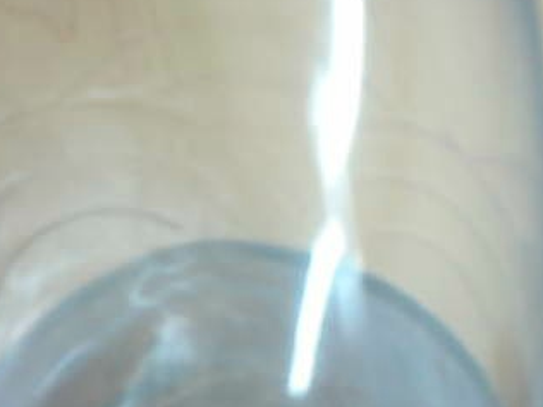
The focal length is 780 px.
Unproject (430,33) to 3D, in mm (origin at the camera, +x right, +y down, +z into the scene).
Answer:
(82, -88, 398)

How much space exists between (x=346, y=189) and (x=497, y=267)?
0.287 feet

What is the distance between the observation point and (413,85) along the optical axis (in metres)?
0.372

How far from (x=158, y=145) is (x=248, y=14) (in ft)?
0.269

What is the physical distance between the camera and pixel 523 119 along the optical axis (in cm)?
41.4

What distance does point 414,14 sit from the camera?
1.305 ft

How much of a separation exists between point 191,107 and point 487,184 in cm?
15.6

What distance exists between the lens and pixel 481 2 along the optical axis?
0.441 meters

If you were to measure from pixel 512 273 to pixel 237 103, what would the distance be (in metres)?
0.153

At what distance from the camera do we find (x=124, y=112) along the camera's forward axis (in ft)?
0.900

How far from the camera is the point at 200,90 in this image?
29.7 cm

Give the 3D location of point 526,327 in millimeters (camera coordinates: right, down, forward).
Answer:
(117, 57, 350)

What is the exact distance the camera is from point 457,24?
0.417m

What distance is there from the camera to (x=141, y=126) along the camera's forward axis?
0.276 m

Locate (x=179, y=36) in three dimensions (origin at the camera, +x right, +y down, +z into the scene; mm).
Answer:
(-35, -63, 300)

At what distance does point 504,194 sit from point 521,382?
92 mm

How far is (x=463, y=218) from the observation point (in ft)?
1.143
